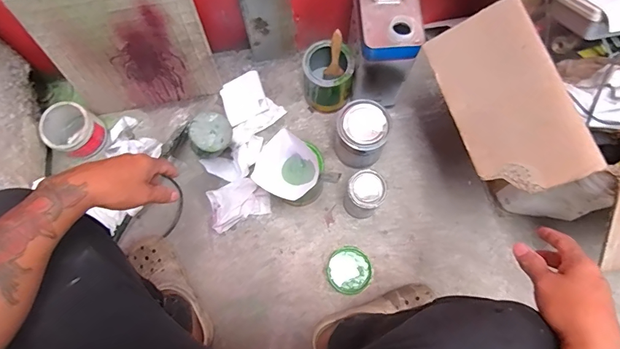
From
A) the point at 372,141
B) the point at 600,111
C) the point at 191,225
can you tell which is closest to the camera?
the point at 600,111

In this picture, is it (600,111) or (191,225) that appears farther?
(191,225)

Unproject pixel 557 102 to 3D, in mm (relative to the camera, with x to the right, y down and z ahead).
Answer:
(355, -103, 552)

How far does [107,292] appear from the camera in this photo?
1.392ft

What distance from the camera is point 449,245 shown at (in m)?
0.795

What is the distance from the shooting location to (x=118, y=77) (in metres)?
0.802

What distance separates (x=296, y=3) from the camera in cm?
76.3

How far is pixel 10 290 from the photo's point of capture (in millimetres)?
341

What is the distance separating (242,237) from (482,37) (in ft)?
1.891

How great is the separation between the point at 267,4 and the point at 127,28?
0.262 m

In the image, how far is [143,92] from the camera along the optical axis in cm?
84.6

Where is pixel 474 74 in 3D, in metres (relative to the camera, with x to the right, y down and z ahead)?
(0.262, -0.159, 0.610)

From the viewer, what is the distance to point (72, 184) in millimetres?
402

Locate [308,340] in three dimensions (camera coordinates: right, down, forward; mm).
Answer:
(-3, 326, 755)

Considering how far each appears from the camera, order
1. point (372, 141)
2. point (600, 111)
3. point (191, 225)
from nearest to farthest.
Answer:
point (600, 111), point (372, 141), point (191, 225)

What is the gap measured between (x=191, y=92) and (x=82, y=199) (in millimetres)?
515

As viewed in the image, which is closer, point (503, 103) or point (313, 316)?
point (503, 103)

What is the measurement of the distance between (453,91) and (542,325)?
1.254ft

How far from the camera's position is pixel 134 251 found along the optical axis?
0.752m

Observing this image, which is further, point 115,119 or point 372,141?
point 115,119

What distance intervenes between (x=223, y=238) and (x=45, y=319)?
0.426m

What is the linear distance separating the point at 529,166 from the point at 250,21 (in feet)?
1.860

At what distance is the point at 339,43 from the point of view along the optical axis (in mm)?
762
